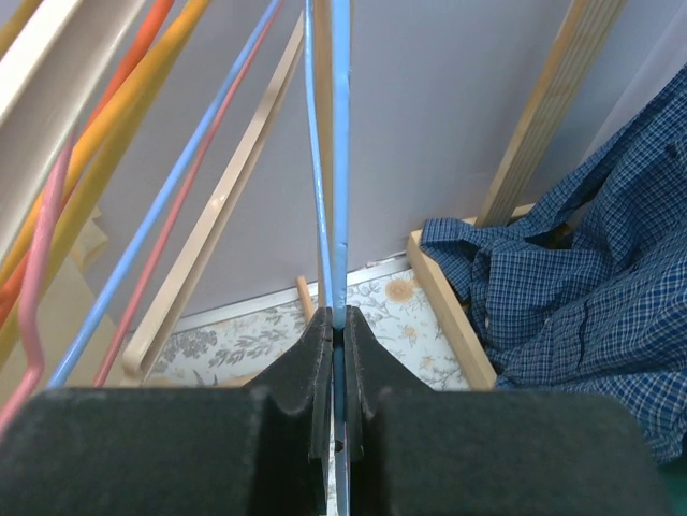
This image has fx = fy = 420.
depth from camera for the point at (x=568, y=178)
22.2 inches
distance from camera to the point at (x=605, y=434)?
1.3 inches
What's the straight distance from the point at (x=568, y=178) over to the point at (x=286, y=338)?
17.2 inches
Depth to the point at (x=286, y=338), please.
22.4 inches
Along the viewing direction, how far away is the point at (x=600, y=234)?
18.6 inches
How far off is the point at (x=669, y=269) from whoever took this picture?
9.7 inches
